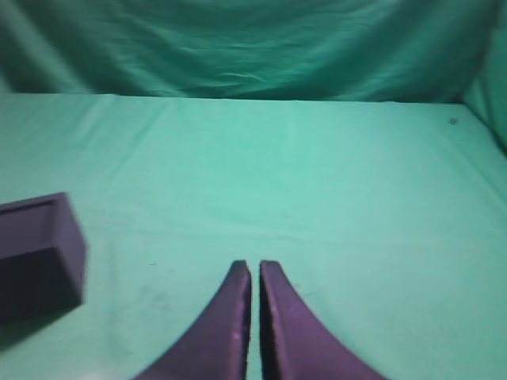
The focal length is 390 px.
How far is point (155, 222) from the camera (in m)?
0.470
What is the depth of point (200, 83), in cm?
76.8
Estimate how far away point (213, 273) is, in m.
0.403
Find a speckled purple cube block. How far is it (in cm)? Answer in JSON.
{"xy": [43, 245], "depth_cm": 33.3}
